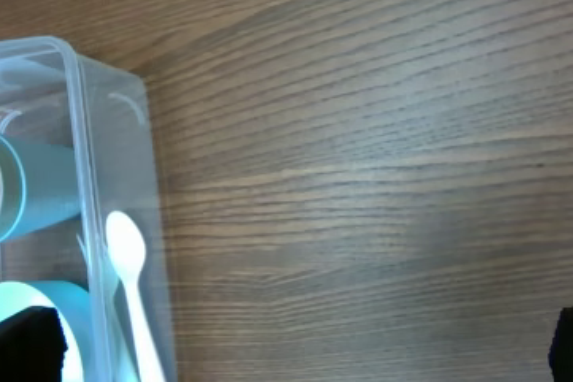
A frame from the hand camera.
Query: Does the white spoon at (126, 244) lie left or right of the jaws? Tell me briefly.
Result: The white spoon at (126, 244)? left.
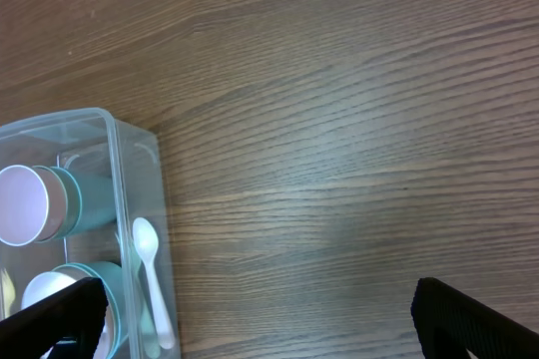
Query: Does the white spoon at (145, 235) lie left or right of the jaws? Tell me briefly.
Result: The white spoon at (145, 235)? left.
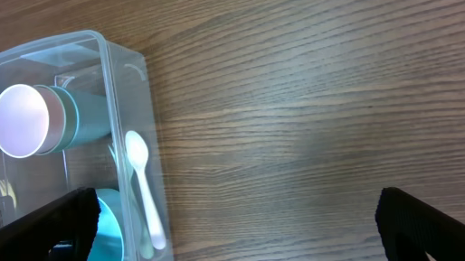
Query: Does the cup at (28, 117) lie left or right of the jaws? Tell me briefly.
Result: The cup at (28, 117)? left.
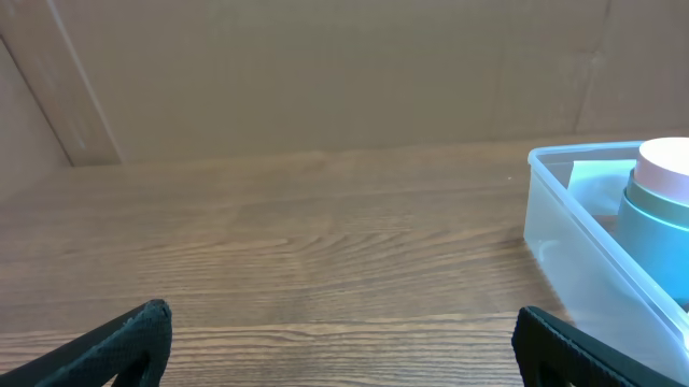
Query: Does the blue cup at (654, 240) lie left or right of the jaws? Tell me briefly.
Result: The blue cup at (654, 240)? right.
